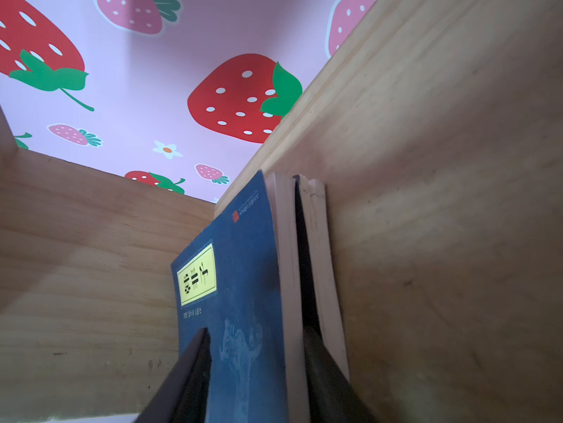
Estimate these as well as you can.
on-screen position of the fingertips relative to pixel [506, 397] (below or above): above
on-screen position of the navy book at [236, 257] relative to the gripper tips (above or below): above
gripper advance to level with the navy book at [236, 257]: 3.8 centimetres
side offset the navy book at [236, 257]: 1.1 centimetres to the left
